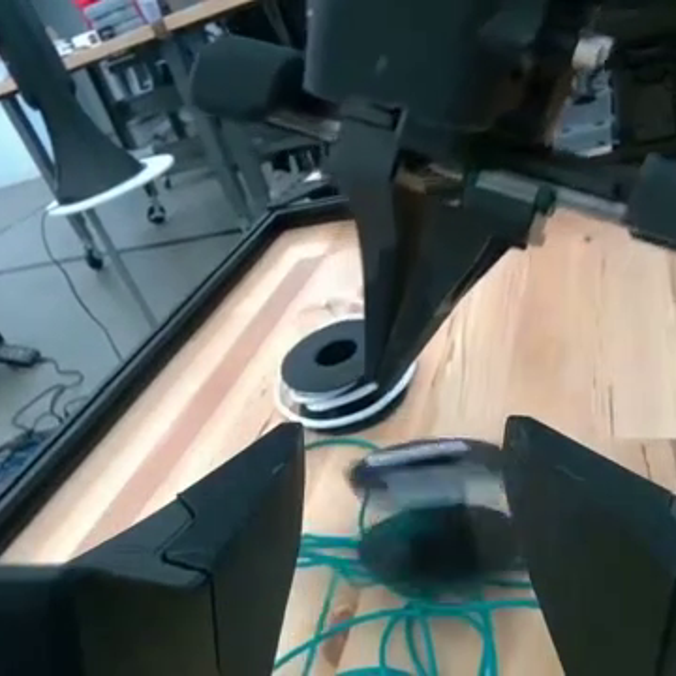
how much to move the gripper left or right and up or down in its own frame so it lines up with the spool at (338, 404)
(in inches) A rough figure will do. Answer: You'd move 1 in to the left and 4 in down.
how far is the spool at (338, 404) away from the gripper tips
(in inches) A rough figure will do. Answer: I'd put it at 9 in.
